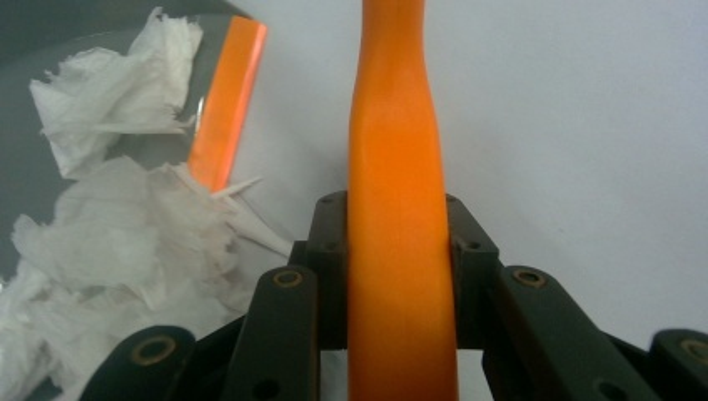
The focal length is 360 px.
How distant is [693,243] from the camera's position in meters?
0.15

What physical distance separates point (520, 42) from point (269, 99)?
126 millimetres

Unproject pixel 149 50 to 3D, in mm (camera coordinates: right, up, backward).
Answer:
(-101, 74, -179)

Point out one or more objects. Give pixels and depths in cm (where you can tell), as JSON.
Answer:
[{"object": "tissue", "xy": [107, 234]}, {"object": "orange lip", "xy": [222, 109], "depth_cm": 16.7}]

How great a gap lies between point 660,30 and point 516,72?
7.7cm

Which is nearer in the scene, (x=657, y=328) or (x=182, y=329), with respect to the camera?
(x=182, y=329)

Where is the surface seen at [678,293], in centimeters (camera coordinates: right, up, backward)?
(12.7, -3.6, -14.1)

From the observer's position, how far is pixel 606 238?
0.487 ft

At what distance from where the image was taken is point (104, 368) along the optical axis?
2.08 inches

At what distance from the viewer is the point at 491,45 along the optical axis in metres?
0.18

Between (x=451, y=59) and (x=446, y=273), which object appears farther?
(x=451, y=59)

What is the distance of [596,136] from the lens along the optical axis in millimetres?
162

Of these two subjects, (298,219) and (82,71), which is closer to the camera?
(298,219)

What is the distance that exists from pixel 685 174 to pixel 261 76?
19.5 centimetres

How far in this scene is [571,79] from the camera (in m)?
0.17

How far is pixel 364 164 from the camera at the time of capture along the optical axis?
87 millimetres

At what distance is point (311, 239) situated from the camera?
81 mm

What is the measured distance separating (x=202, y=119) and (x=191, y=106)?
1.1 cm
